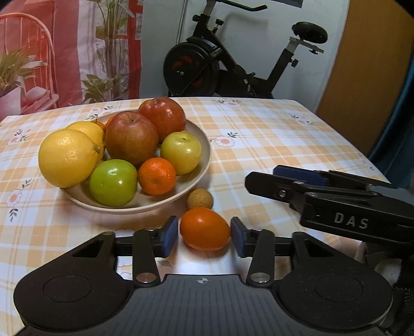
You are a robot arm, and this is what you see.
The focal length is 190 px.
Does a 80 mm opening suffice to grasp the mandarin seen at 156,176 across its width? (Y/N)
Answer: Y
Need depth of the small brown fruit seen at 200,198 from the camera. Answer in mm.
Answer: 178
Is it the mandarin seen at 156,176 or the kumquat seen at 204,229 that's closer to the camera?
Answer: kumquat
